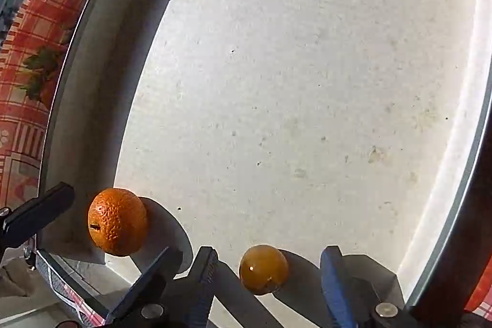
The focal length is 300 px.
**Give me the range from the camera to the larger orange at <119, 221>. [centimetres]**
13.4

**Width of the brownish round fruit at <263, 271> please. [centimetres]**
2.2

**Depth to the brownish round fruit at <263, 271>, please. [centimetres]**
12.1

